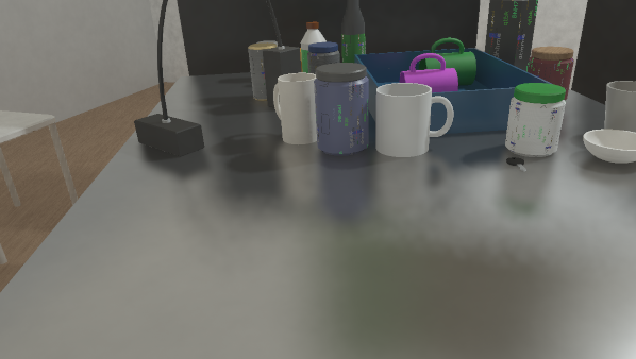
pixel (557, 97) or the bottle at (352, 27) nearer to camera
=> pixel (557, 97)
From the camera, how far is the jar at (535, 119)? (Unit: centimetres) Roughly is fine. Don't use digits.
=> seventy-two centimetres
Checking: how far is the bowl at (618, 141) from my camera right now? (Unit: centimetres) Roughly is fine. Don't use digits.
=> seventy-five centimetres
